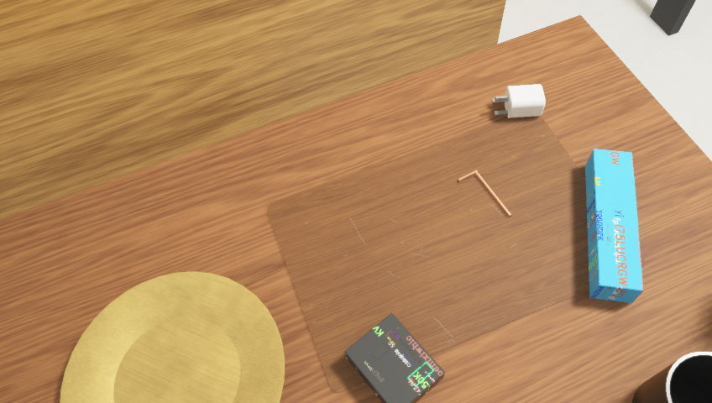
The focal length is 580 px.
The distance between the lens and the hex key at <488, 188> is 74 cm.
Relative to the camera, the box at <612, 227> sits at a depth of 67 cm.
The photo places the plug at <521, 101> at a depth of 78 cm.
